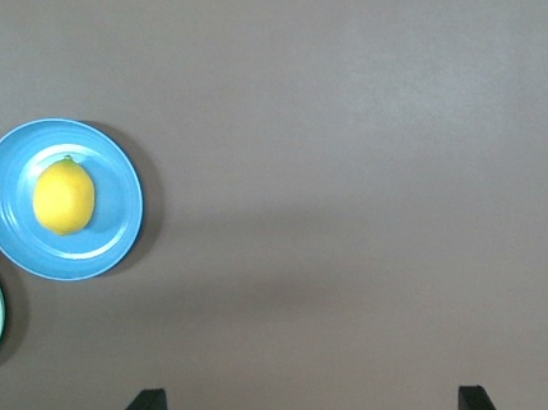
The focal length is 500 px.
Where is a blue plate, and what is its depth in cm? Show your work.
Pixel: (84, 254)
Edge pixels: (0, 139), (120, 259)
Size in pixels = sqrt((120 - 0)**2 + (259 - 139)**2) = 170 px
Actual size ~ 19.9 cm
Depth = focal length * actual size / size in pixels = 500 * 19.9 / 170 = 58.5 cm
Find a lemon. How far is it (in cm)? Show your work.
Pixel: (65, 190)
Edge pixels: (39, 223), (88, 174)
Size in pixels = sqrt((88 - 39)**2 + (223 - 174)**2) = 69 px
Actual size ~ 7.6 cm
Depth = focal length * actual size / size in pixels = 500 * 7.6 / 69 = 55.1 cm
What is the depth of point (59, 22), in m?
0.585
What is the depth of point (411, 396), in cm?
65.1
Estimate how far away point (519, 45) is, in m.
0.587
